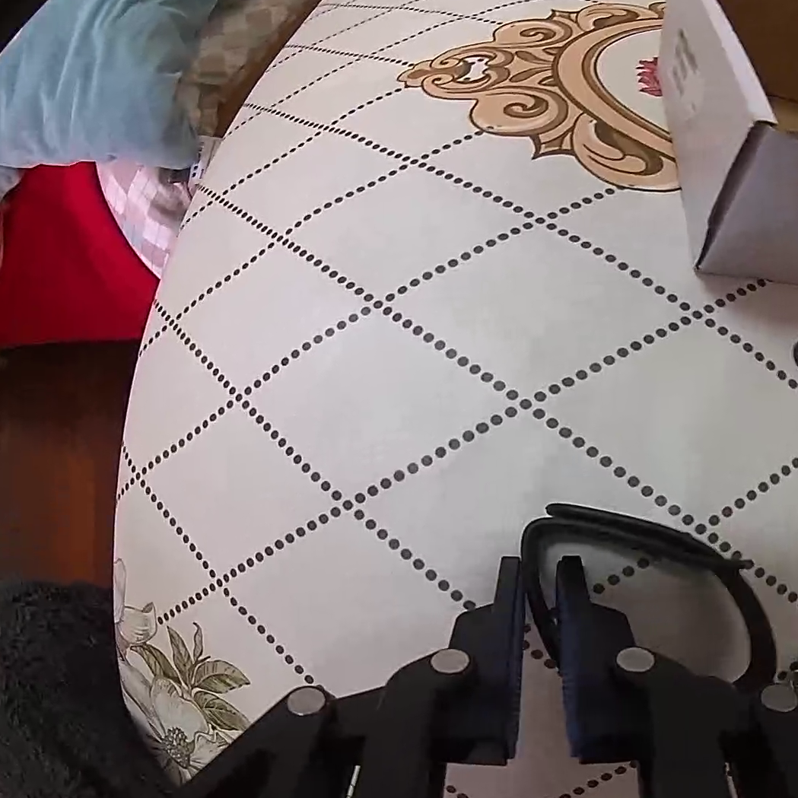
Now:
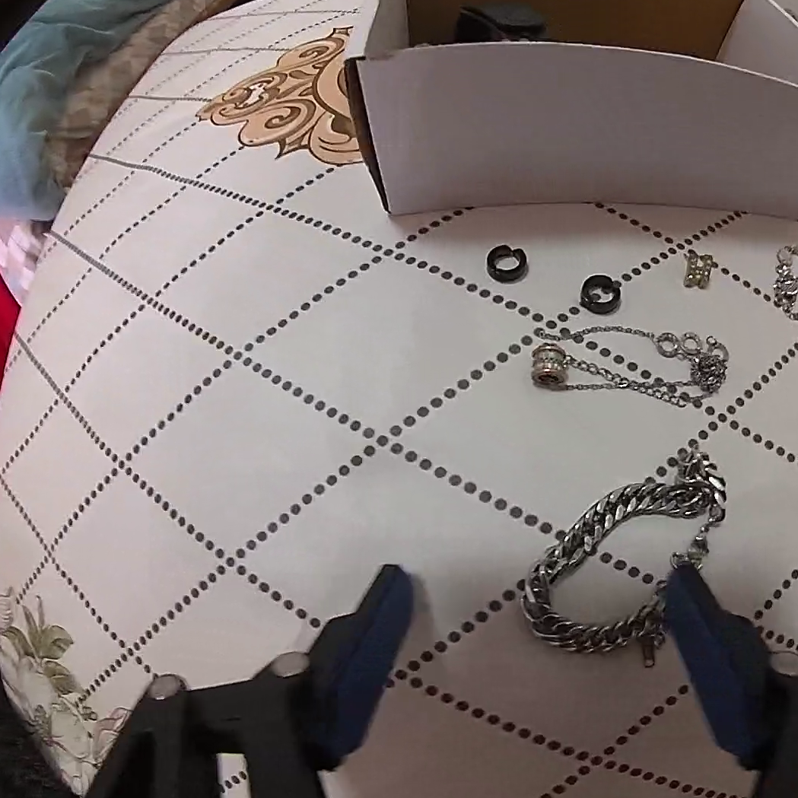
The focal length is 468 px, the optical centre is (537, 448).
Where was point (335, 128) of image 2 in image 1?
[602, 137]
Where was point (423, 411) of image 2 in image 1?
[739, 503]
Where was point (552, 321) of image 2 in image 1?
out of view
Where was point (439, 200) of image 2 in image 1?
[754, 270]
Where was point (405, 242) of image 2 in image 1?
[714, 306]
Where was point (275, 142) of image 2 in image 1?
[525, 136]
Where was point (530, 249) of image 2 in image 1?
out of view
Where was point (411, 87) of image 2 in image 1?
out of view
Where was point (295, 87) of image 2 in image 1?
[531, 72]
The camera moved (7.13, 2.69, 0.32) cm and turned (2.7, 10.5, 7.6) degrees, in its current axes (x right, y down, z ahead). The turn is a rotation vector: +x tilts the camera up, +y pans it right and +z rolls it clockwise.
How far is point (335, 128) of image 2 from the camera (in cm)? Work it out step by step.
Match in image 1: (602, 137)
Lens distortion: too large to triangulate
Depth ≈ 15.9 cm
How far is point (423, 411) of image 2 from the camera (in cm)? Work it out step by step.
Match in image 1: (739, 503)
Lens distortion: too large to triangulate
Depth ≈ 13.4 cm
